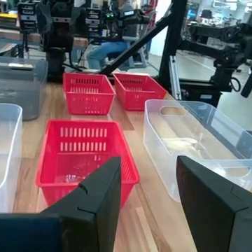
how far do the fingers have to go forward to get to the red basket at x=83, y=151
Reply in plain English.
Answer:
25.5 centimetres ahead.
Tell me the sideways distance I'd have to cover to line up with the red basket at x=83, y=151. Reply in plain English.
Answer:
9.3 centimetres to the left or so.
